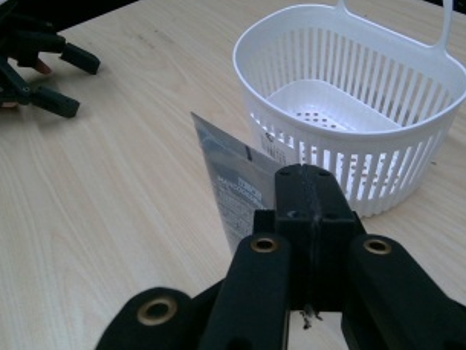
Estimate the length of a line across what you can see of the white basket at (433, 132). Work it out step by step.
Real span ~ 16.4 cm
Opposite edges: (337, 5), (380, 211)
Span in pixels = sqrt((380 - 337)**2 + (211 - 5)**2) = 210 px
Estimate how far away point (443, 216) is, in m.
0.25
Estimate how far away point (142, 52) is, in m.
0.45
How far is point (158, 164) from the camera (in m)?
0.31
